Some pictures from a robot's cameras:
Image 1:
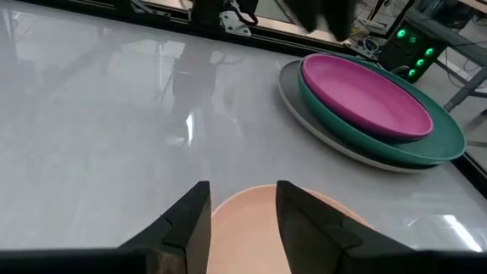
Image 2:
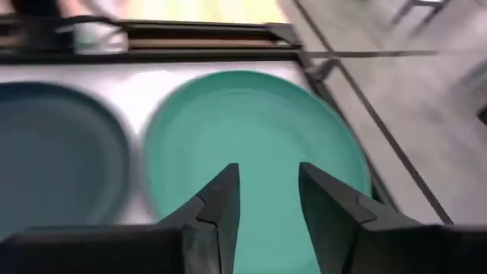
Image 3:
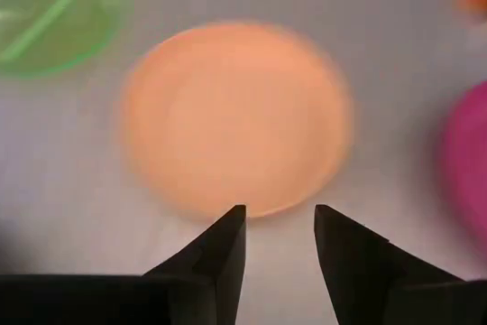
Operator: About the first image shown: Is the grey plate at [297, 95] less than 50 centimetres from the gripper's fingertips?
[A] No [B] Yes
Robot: B
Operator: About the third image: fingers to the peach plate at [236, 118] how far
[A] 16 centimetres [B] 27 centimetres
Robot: A
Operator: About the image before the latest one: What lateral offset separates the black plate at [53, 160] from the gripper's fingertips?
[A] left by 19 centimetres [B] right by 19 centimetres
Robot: A
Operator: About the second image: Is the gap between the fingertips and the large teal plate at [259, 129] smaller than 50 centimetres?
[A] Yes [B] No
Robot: A
